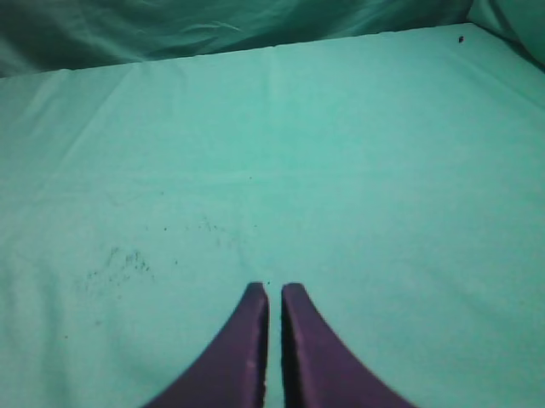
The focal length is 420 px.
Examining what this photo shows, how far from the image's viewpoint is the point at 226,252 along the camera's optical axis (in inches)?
13.11

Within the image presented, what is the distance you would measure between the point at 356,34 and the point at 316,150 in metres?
0.334

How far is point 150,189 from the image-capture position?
0.416m

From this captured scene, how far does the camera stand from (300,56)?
625 mm

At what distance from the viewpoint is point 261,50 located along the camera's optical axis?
0.669 m

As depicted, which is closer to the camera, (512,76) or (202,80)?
(512,76)

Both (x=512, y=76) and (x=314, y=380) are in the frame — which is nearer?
(x=314, y=380)

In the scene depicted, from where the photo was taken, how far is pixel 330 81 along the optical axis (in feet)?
1.790

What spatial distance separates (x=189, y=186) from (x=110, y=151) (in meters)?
0.138

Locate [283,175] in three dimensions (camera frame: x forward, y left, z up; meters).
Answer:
(0.401, -0.009, 0.013)

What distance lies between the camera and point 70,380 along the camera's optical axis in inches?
10.45

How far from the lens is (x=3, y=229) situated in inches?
15.68

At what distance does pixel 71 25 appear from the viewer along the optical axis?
0.730m

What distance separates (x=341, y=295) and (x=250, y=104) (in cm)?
30.9

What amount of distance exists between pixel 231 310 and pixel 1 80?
2.316 feet

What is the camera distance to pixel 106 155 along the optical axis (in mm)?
481

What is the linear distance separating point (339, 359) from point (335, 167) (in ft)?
1.075

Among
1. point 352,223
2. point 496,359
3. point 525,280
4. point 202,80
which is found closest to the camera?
point 496,359

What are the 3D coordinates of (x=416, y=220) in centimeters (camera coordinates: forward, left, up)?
(32.9, -11.2, -2.5)

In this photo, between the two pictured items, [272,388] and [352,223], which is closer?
[272,388]

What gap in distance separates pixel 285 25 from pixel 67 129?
1.195 ft

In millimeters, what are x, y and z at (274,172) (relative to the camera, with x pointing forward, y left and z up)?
(408, 0, 17)

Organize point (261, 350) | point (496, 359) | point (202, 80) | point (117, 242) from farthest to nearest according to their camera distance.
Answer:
point (202, 80) → point (117, 242) → point (496, 359) → point (261, 350)
